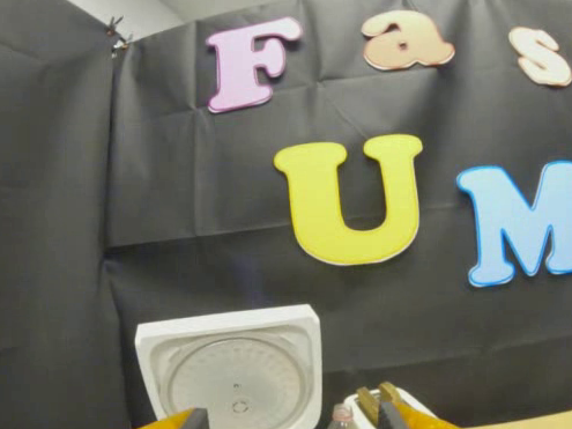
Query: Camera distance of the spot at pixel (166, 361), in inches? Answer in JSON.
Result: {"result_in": 17.6}
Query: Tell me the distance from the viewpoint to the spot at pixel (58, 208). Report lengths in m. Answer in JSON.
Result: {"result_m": 0.842}
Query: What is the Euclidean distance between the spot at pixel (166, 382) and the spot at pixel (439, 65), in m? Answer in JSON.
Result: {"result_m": 1.029}
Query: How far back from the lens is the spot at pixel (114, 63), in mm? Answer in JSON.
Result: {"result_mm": 1149}
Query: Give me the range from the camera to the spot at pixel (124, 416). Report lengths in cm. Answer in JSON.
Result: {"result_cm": 83.0}
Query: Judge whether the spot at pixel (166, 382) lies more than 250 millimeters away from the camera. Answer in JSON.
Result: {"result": true}
